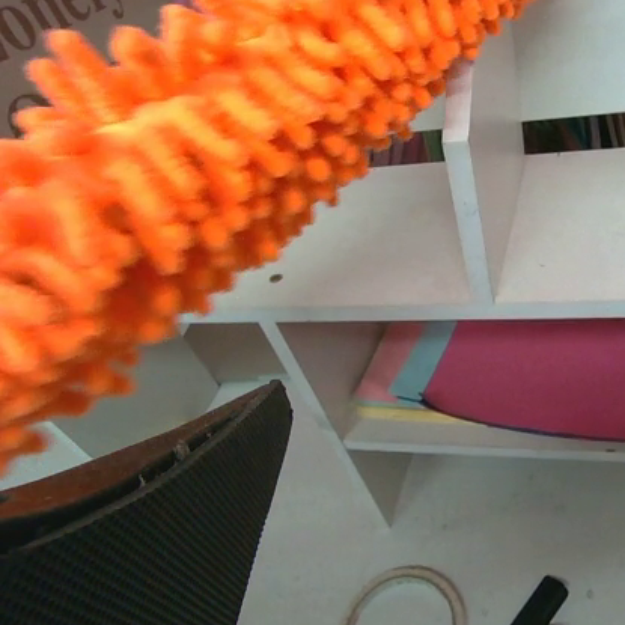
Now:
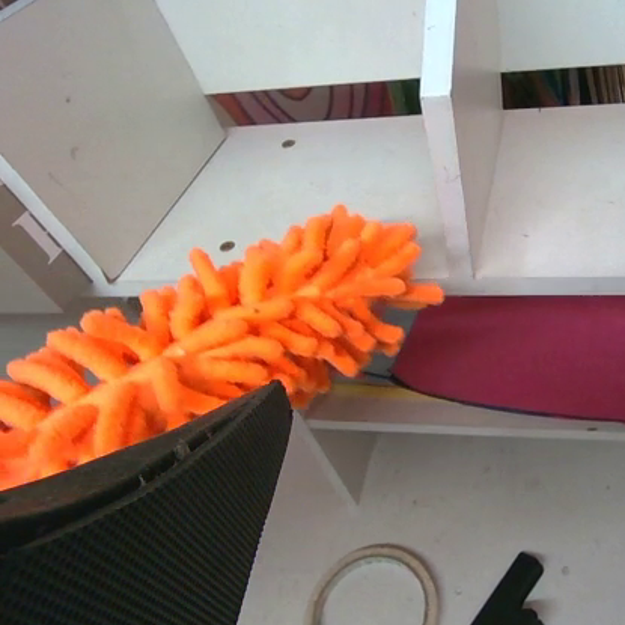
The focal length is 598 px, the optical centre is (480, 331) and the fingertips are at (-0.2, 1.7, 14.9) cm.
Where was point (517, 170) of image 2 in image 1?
[536, 208]
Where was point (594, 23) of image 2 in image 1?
[604, 76]
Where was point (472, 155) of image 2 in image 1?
[491, 193]
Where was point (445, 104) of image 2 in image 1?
[463, 148]
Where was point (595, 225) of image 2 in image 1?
[606, 255]
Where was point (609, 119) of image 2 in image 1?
[622, 161]
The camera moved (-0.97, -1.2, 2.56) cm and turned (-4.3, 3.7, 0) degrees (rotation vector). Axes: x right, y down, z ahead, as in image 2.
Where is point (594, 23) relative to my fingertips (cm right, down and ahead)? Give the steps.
In image 1: (604, 76)
Lens distortion: small
Corrected for the turn = (604, 76) rotated by (4.3, -3.7, 0) degrees = (568, 24)
Disparity in x = 568 - 594 = -26 px
Pixels from centre = 568 - 480 = 88 px
Depth = (focal length * move right - pixels from centre * move ahead) / disparity = (598 * (-0.97) - 88 * 2.56) / (-26) = (-580.06 - 225.28) / (-26) = -805.34 / (-26) = 31.0 cm
Right of the camera ~ 6.0 cm
Down from the camera ~ -16.1 cm
From the fingertips = (right, down, depth) - fingertips = (6.0, -16.1, 31.0) - (-0.2, 1.7, 14.9) = (6.2, -17.8, 16.1) cm
Between the fingers? no
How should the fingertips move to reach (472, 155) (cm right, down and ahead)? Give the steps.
In image 1: (491, 193)
Lens distortion: small
Corrected for the turn = (491, 193) rotated by (4.3, -3.7, 0) degrees = (452, 145)
Disparity in x = 452 - 472 = -20 px
Pixels from centre = 452 - 480 = -28 px
Depth = (focal length * move right - pixels from centre * move ahead) / disparity = (598 * (-0.97) - (-28) * 2.56) / (-20) = (-580.06 - (-71.68)) / (-20) = -508.38 / (-20) = 25.4 cm
Right of the camera = (x - centre x) * depth / focal length = (472 - 480) * 25.4 / 598 = -0.3 cm
Down from the camera = (y - centre y) * depth / focal length = (155 - 331) * 25.4 / 598 = -7.5 cm
From the fingertips = (right, down, depth) - fingertips = (-0.3, -7.5, 25.4) - (-0.2, 1.7, 14.9) = (-0.1, -9.2, 10.5) cm
Between the fingers? no
